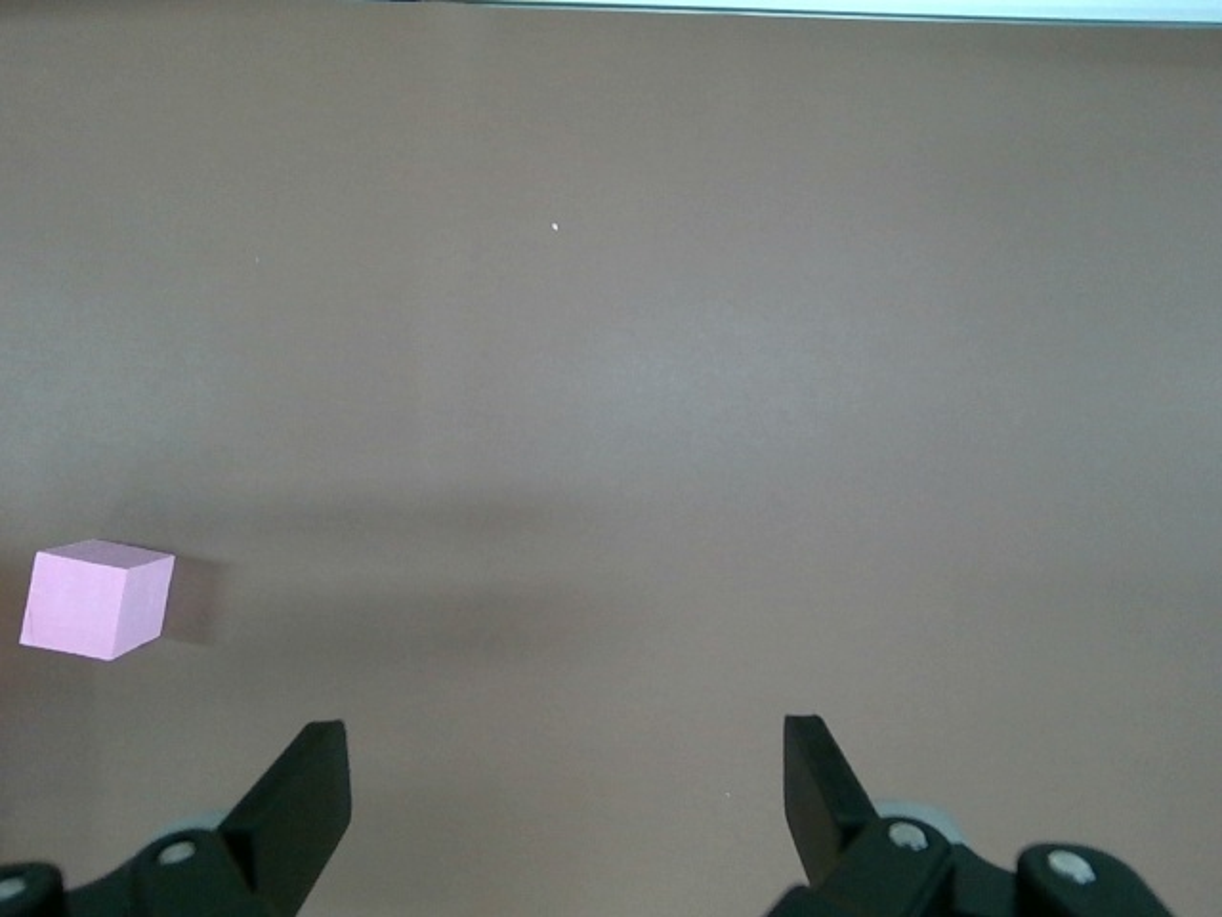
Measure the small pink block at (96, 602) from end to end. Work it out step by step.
Physical span ~ 7.8 cm
Endpoints: (87, 656), (107, 544)
Span in the image = sqrt((107 - 87)**2 + (656 - 544)**2) = 114 px
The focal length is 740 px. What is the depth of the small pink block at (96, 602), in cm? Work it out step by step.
Depth = focal length * physical span / span in the image = 740 * 7.8 / 114 = 50.6 cm
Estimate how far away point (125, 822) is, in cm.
55.1
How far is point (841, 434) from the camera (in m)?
0.563
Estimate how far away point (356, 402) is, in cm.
54.7
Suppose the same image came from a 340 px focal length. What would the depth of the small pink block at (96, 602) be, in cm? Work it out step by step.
Depth = focal length * physical span / span in the image = 340 * 7.8 / 114 = 23.3 cm
